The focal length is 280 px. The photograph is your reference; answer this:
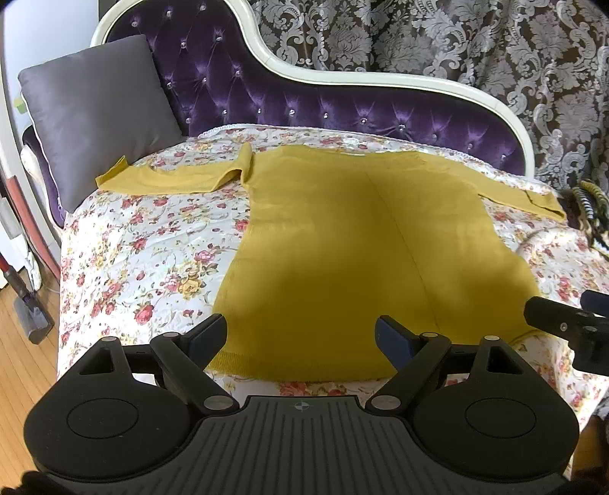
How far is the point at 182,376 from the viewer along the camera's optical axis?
0.227ft

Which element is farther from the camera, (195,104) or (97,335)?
(195,104)

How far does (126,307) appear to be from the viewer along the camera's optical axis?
0.834 feet

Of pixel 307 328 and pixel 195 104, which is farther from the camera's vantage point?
pixel 195 104

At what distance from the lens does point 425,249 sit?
333 mm

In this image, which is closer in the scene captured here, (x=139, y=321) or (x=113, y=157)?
(x=139, y=321)

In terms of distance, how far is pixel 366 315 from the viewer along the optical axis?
256 mm

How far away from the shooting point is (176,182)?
1.457ft

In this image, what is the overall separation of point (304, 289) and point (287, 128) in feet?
1.69

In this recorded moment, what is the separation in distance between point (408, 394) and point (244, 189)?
16.37 inches

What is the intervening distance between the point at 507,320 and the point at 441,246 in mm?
134

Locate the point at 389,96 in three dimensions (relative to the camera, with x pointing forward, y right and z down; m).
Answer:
(0.587, 0.215, -0.381)

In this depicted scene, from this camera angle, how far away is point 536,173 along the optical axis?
570mm

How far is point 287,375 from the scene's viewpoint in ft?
0.68

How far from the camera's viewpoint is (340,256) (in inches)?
12.38

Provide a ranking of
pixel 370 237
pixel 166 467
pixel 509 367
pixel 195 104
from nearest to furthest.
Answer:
1. pixel 166 467
2. pixel 509 367
3. pixel 370 237
4. pixel 195 104

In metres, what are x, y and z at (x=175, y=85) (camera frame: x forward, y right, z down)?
(0.631, -0.349, -0.466)

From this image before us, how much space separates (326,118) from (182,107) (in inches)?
15.95

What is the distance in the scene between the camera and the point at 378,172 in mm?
482

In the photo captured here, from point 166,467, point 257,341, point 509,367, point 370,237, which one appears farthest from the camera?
point 370,237

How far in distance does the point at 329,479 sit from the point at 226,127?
77.6cm

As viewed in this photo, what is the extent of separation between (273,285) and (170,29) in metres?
0.76

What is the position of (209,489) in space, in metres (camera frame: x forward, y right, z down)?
(0.034, -0.016, 0.041)
